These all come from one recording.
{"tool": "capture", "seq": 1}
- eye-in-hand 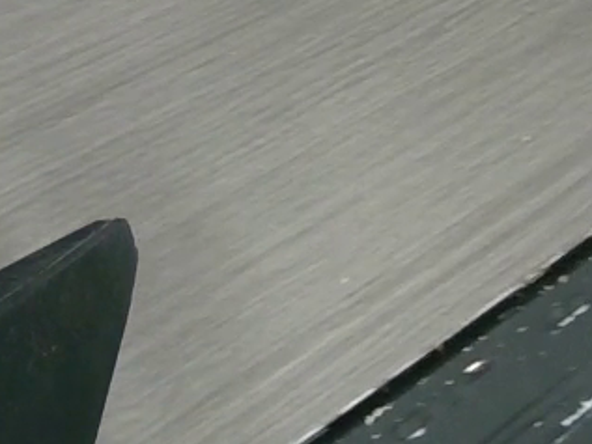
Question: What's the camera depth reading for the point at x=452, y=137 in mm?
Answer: 370mm from the camera.

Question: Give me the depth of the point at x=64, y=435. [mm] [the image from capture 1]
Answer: 124mm or so.

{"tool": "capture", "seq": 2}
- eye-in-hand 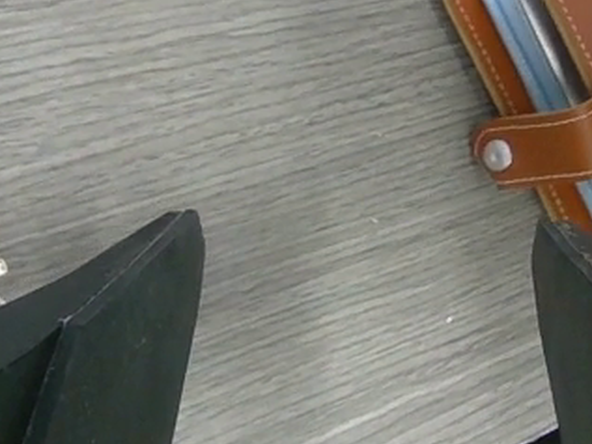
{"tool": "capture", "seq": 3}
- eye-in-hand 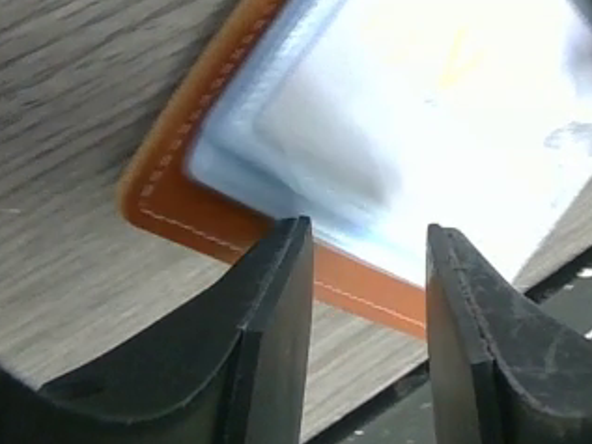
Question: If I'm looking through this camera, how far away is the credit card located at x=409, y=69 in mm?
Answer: Depth: 142mm.

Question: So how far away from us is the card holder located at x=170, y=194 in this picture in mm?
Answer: That's 138mm.

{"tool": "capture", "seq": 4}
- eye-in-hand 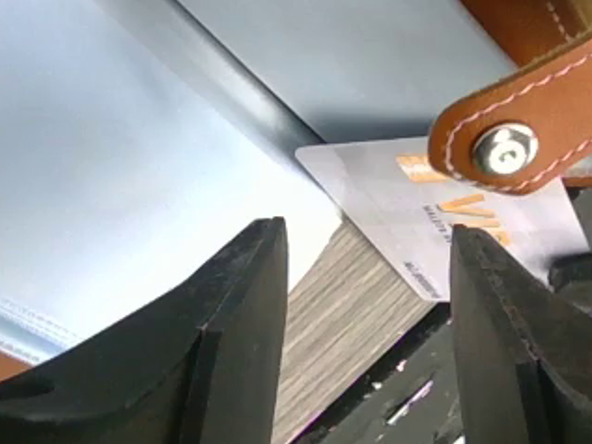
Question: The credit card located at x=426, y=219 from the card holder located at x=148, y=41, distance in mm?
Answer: ~77mm

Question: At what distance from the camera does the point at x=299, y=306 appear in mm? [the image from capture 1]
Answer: The point at x=299, y=306 sits about 345mm away.

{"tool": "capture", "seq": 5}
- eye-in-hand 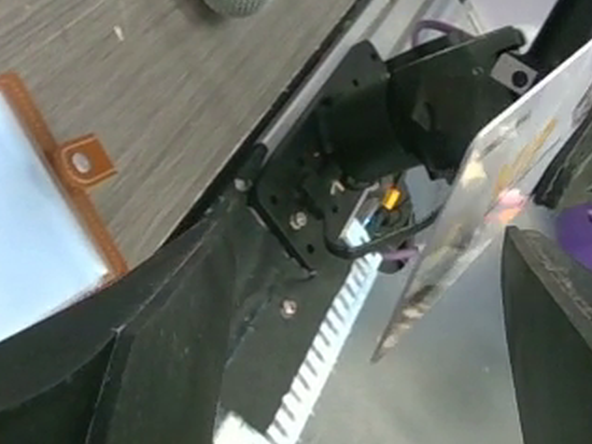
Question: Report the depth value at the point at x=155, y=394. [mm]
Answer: 99mm, roughly.

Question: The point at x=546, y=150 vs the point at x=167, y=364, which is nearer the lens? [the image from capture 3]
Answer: The point at x=167, y=364, I think.

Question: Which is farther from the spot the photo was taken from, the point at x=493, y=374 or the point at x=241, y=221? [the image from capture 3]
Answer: The point at x=241, y=221, it's more distant.

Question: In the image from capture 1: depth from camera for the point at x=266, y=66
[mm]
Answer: Looks like 346mm.

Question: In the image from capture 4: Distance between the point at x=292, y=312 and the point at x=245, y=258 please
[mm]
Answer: Best guess: 93mm.

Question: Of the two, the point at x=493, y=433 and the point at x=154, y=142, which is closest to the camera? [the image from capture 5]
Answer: The nearer one is the point at x=154, y=142.

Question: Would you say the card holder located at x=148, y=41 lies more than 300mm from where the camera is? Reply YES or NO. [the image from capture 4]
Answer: NO.

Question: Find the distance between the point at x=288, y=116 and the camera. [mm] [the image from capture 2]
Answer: Close to 224mm.

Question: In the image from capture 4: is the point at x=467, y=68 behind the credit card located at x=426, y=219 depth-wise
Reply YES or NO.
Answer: NO.

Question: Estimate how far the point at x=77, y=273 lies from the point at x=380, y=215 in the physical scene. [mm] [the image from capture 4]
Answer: Straight line: 68mm.

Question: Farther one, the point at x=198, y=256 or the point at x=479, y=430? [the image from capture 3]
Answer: The point at x=198, y=256.

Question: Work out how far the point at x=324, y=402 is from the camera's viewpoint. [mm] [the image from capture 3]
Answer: Somewhere near 202mm.

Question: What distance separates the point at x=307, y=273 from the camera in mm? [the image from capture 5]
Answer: 508mm.

